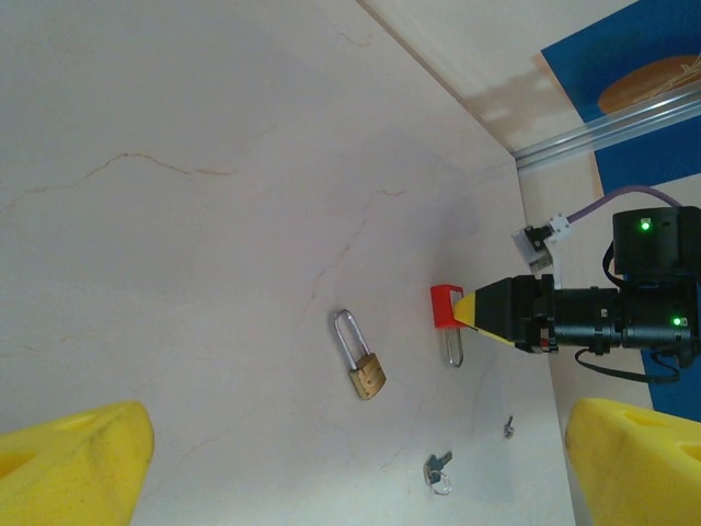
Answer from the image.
Operator: If detections are sorted by top-left-origin y in descending order, which comes first, the brass padlock located at 365,362 or the key located at 438,471?
Robot: The key
Operator: Ranking the objects by how close they appear to the image's bottom edge, closest first, does the brass padlock located at 365,362 rank above the key located at 438,471?
Robot: No
